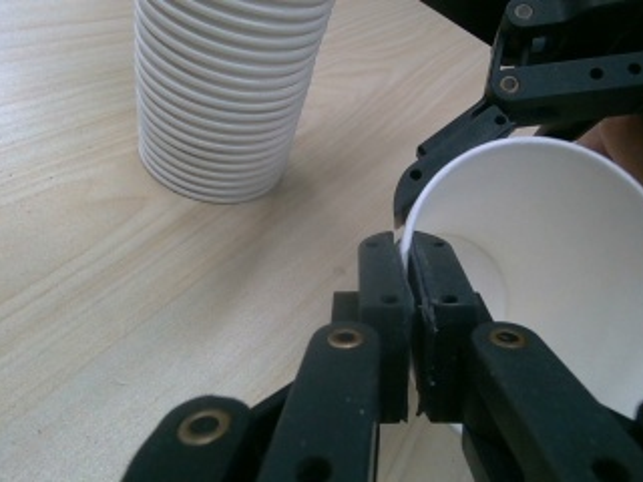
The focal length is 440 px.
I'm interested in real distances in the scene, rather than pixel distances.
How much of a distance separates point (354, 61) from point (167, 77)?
21.8 centimetres

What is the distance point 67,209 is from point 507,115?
0.17 m

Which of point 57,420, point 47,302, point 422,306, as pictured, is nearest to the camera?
point 422,306

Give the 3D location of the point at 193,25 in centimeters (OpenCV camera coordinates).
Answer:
(-4.3, -7.4, 15.3)

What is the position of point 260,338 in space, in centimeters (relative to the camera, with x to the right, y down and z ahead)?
(-2.4, 3.9, 17.7)

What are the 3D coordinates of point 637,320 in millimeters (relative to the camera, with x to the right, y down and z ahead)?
(68, 17, 88)

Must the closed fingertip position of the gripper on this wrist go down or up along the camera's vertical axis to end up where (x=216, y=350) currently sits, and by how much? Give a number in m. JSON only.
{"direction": "down", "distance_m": 0.034}

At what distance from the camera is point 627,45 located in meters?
0.13

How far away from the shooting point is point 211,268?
0.629 feet

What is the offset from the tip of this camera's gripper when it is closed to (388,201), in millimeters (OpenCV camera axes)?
(20, -30, 140)

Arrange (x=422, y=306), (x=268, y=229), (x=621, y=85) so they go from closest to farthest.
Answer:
1. (x=422, y=306)
2. (x=621, y=85)
3. (x=268, y=229)

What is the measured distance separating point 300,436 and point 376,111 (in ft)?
0.95

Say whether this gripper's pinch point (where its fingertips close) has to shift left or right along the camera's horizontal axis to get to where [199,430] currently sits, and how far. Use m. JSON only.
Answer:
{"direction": "left", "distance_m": 0.035}

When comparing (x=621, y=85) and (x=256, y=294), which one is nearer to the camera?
(x=621, y=85)

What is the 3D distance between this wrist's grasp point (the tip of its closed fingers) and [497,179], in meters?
0.03

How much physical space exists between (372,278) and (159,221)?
14.0 centimetres

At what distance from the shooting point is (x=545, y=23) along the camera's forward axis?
125 mm

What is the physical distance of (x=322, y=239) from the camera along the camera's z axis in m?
0.22

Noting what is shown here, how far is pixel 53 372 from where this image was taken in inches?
5.91

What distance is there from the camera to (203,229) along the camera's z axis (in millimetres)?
203

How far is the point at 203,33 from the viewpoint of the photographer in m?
0.15

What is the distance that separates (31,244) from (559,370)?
187mm

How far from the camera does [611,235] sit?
0.09 metres

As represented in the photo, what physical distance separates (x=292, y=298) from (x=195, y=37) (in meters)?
0.11

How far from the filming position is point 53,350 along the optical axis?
15.4 cm

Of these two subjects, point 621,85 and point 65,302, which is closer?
point 621,85

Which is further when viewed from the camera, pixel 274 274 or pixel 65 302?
pixel 274 274
